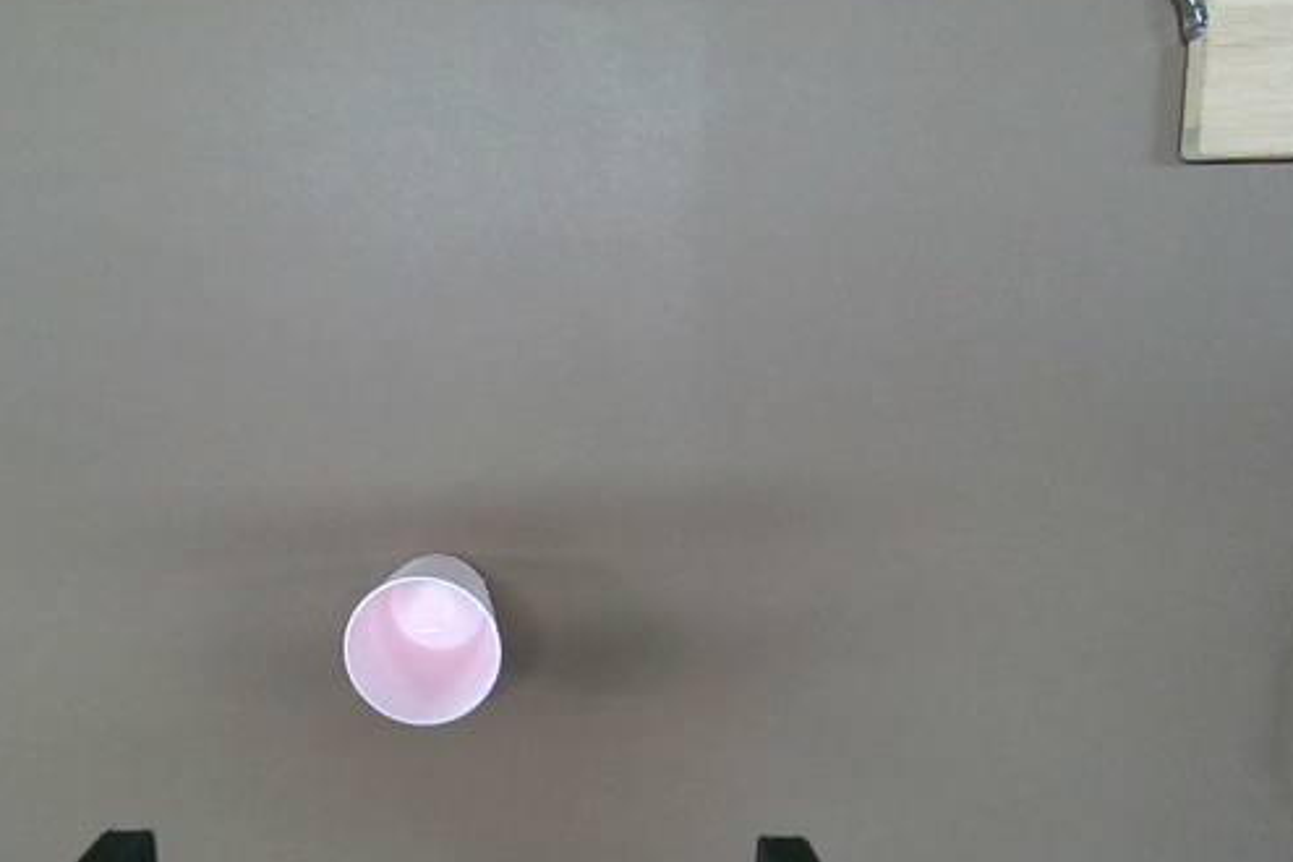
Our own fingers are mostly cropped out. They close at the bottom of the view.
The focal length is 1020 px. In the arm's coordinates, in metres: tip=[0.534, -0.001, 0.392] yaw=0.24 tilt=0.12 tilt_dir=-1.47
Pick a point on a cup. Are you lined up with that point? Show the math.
Cup: at (421, 641)
Where the gripper would land: (518, 439)
Error right in the image ~ -0.057 m
Error up in the image ~ -0.111 m
Image right, in the arm's axes = (cos(yaw), sin(yaw)) = (cos(0.24), sin(0.24)) = (0.971, 0.238)
Image up, in the arm's axes = (-sin(yaw), cos(yaw)) = (-0.238, 0.971)
Move = error right * image right + error up * image up = -0.057 * (0.971, 0.238) + (-0.111) * (-0.238, 0.971) = (-0.029, -0.121) m
Goal = tip + move = (0.534, -0.001) + (-0.029, -0.121) = (0.505, -0.122) m
Distance to move = sqrt((-0.029)**2 + (-0.121)**2) = 0.124 m
Lined up (within 0.02 m)? 0.124 >= 0.02, so no
